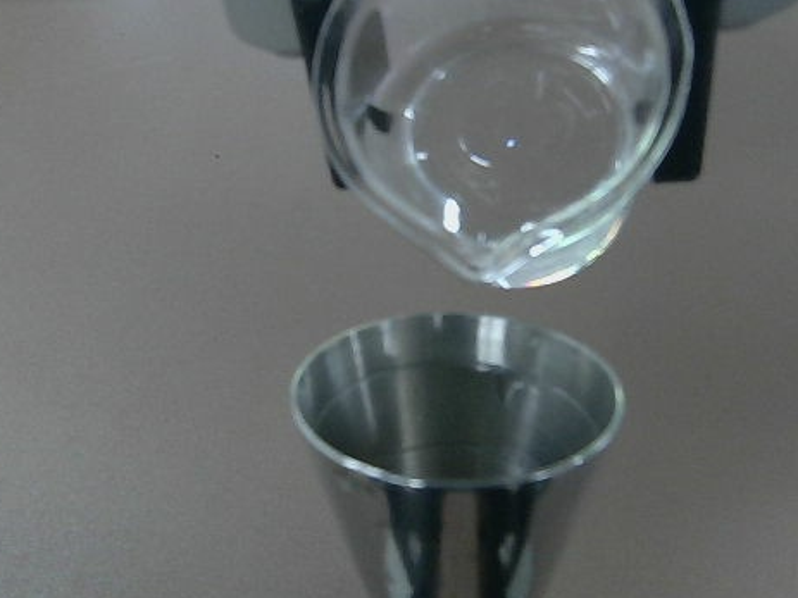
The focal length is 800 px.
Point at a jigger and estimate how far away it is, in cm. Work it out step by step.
Position in the image: (454, 429)
Edges: (321, 473), (585, 473)
Span in the image = 585 - 321 = 264 px
Physical span ≈ 4.6 cm
Depth = focal length * physical span / span in the image = 800 * 4.6 / 264 = 13.9 cm
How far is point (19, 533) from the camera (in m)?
0.30
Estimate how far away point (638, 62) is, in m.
0.12
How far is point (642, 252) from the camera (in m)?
0.38
